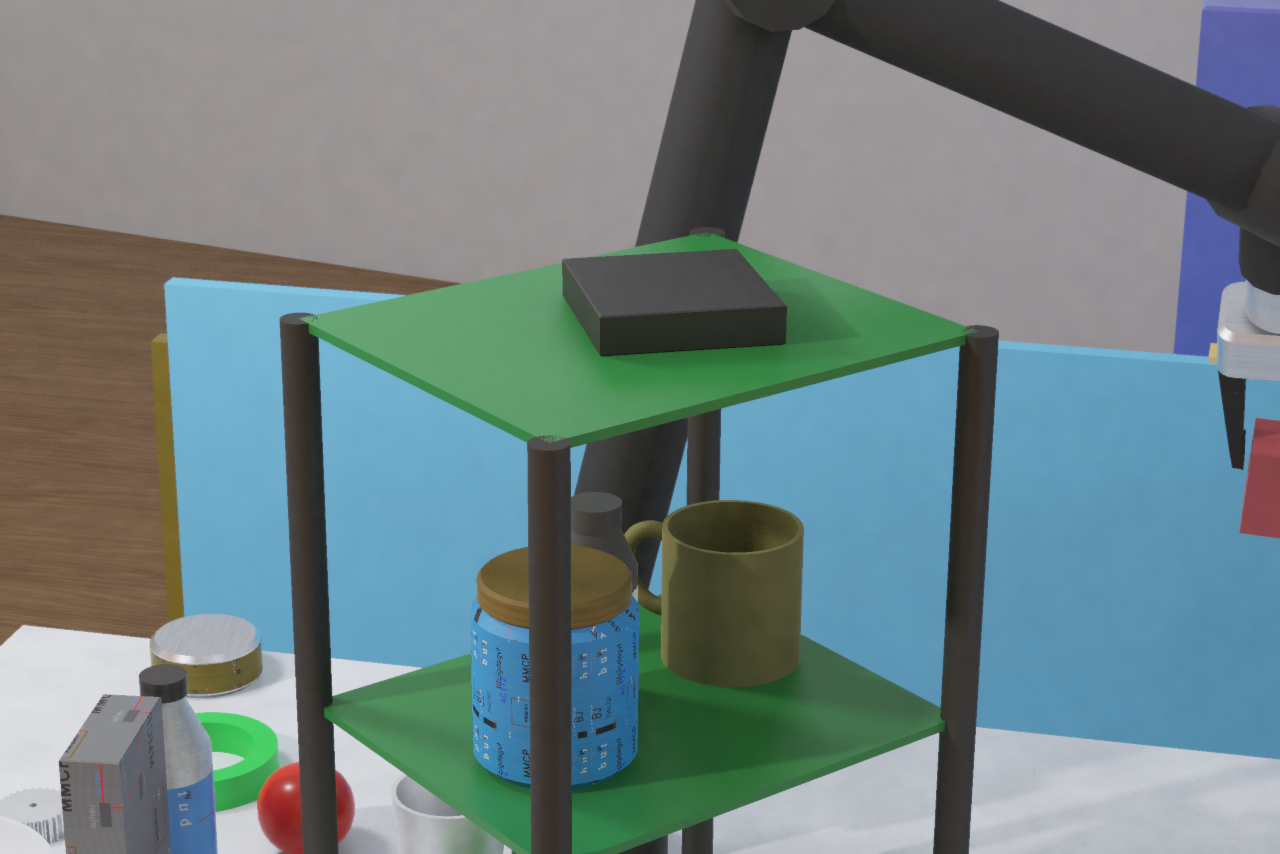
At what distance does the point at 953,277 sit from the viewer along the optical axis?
4.85 m

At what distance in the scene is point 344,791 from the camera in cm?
174.6

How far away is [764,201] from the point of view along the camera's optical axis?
496.8 cm

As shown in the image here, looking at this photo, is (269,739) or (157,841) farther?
(269,739)

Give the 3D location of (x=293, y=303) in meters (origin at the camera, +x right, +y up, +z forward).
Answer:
(-0.311, 0.111, 2.336)

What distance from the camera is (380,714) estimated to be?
1447mm

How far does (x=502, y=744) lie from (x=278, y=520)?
1091 mm

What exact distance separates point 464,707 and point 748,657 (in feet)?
0.54

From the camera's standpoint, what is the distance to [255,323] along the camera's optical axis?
7.714 feet

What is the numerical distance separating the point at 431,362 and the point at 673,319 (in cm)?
12.5

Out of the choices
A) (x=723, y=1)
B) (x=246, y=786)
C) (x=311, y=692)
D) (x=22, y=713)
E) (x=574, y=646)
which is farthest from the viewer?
(x=22, y=713)

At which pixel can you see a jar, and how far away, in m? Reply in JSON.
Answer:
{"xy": [591, 667], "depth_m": 1.340}

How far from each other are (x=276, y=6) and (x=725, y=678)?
13.183 ft

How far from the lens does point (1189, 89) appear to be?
1.61 m

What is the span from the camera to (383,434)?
7.747 ft

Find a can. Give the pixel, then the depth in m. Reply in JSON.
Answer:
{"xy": [210, 652], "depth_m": 1.973}

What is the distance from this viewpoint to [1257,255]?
166.0 cm

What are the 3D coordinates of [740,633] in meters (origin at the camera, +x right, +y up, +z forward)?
(0.057, -0.117, 1.471)

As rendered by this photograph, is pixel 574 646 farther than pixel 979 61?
No
